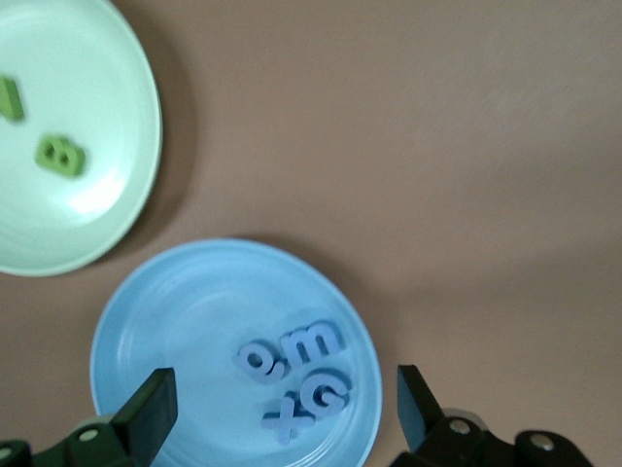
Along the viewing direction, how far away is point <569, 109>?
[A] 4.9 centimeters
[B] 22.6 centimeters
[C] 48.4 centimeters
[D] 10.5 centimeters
[B]
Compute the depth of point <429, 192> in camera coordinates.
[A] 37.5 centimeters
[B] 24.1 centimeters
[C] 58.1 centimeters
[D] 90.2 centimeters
[B]
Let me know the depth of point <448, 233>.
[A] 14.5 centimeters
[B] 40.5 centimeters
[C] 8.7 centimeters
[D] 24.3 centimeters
[D]
